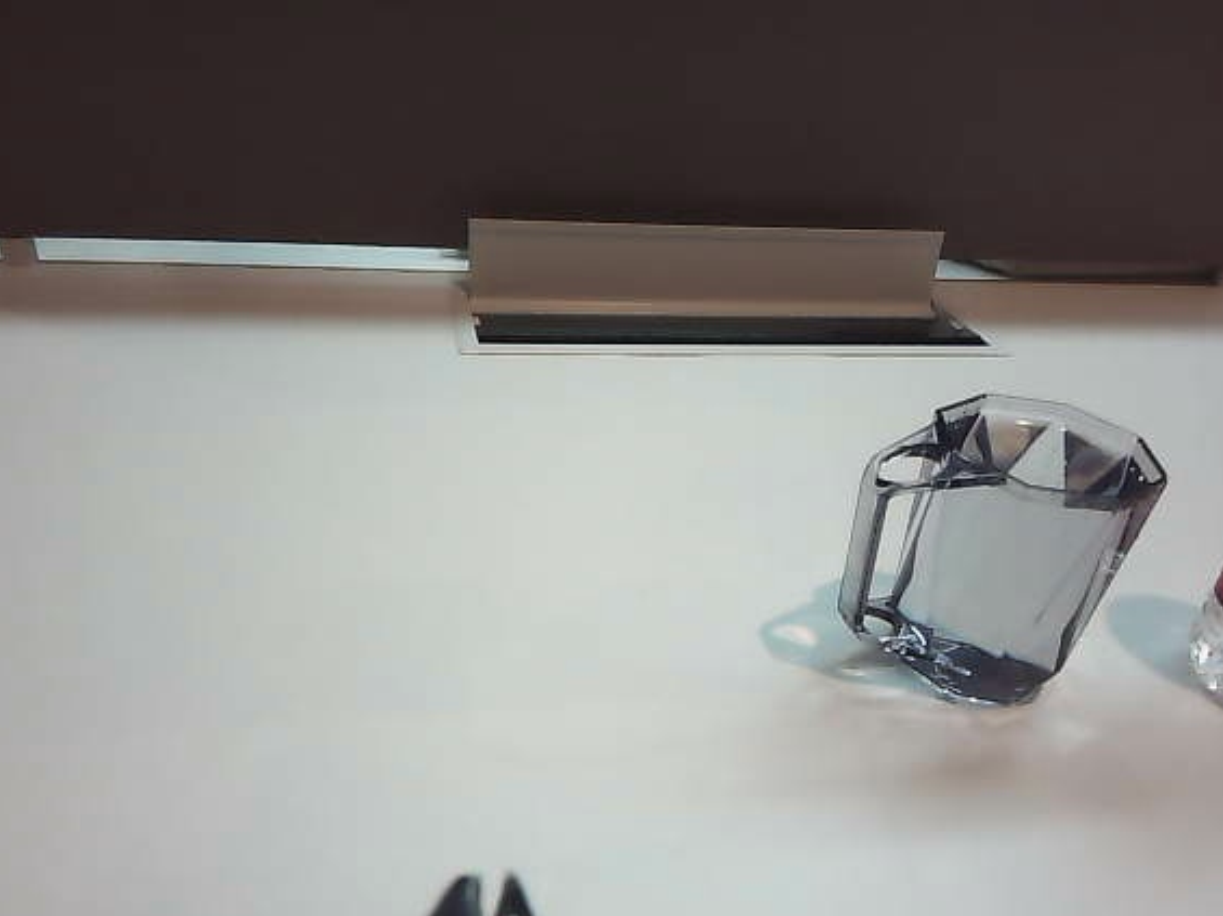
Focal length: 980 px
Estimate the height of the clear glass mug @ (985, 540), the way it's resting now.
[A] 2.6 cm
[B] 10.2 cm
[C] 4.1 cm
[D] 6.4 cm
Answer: B
